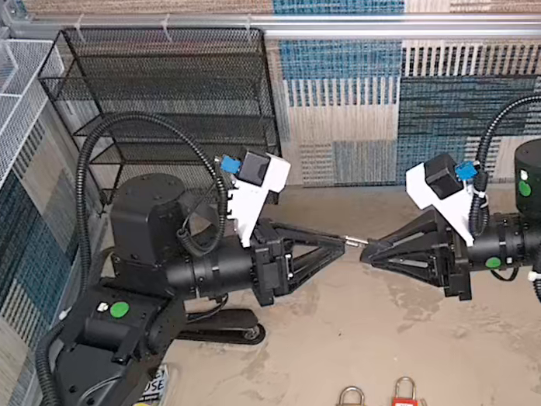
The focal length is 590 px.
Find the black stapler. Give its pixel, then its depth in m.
(254, 333), 1.001 m
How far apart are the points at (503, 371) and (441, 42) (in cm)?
57.7
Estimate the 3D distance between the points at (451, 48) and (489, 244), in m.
0.580
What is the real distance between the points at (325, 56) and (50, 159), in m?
0.551
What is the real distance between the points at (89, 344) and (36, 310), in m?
0.655
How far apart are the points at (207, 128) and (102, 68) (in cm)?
21.2
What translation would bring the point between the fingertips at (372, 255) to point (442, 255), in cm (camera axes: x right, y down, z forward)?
7.0, 0.0, -4.4
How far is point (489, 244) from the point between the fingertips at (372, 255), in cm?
12.5
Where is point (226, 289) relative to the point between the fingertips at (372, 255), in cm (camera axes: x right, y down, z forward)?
-14.5, 3.4, -5.4
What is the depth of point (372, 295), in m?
1.071
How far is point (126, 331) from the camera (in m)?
0.485
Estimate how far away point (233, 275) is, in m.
0.574
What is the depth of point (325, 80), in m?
1.085
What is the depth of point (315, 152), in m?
1.209
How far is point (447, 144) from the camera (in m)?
1.202
